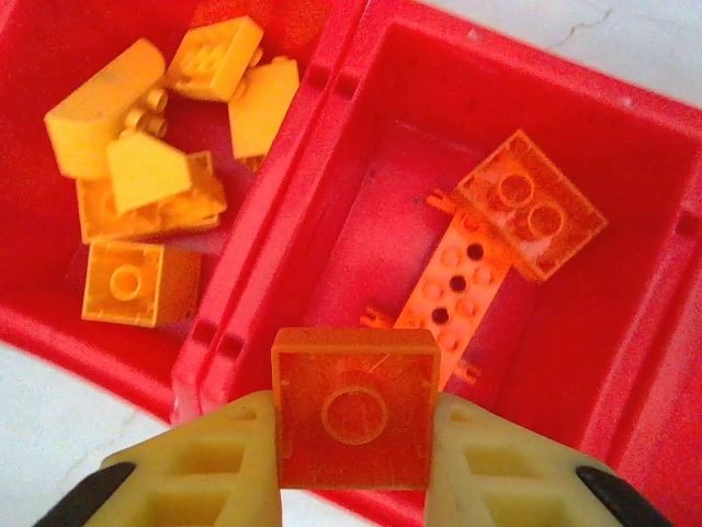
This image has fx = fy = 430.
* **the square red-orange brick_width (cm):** 3.0
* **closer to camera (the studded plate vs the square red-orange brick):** square red-orange brick
